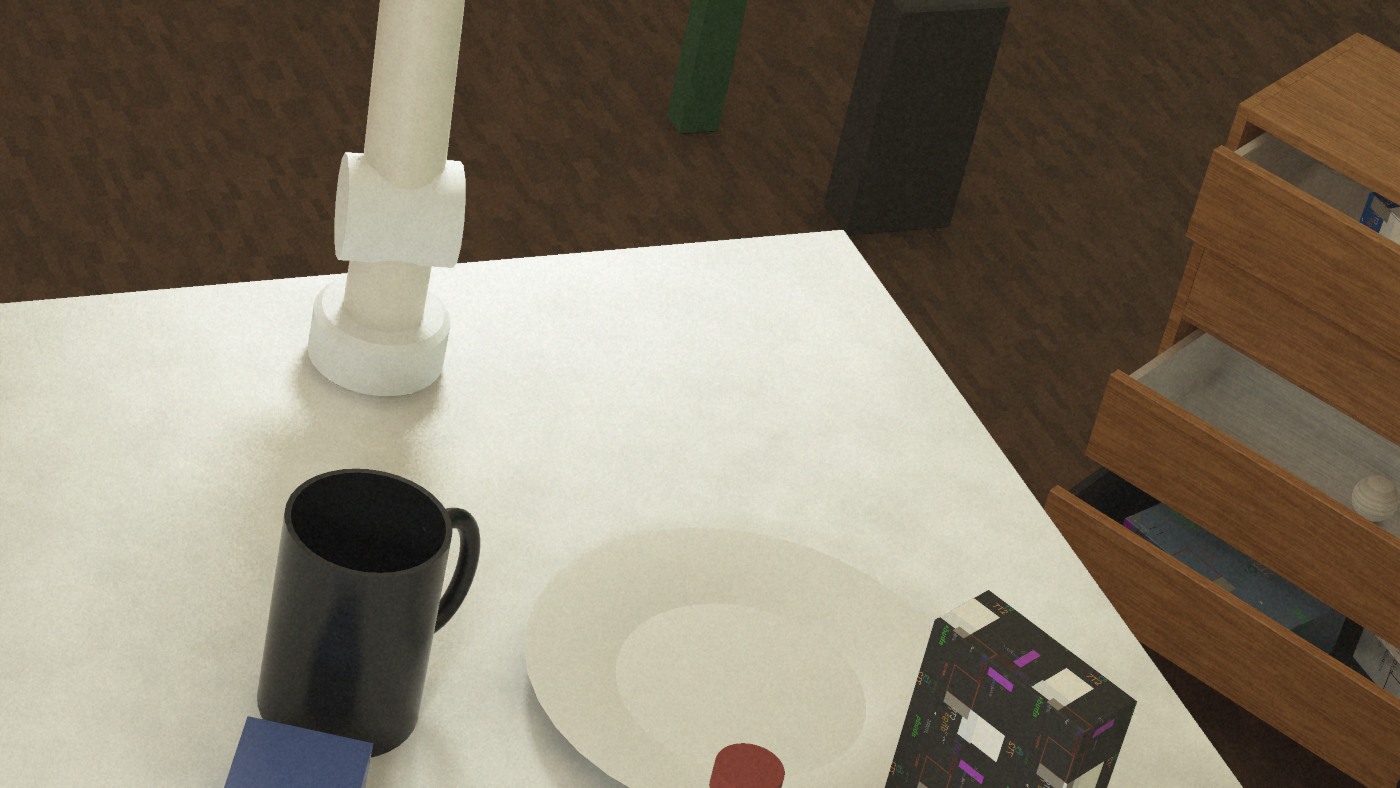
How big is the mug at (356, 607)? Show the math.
Actual size ≈ 12.5 cm
Endpoints: (313, 729), (402, 477)
Size in the image = sqrt((402 - 313)^2 + (729 - 477)^2) = 267 px
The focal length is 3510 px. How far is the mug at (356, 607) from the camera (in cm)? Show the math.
Distance from the camera = focal length * actual size / size in the image = 3510 * 12.5 / 267 = 164.3 cm
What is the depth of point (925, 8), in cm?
346.9
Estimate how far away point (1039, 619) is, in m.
1.835
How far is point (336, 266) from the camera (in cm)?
341.1
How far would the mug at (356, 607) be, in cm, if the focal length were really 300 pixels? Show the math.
Distance from the camera = focal length * actual size / size in the image = 300 * 12.5 / 267 = 14.0 cm
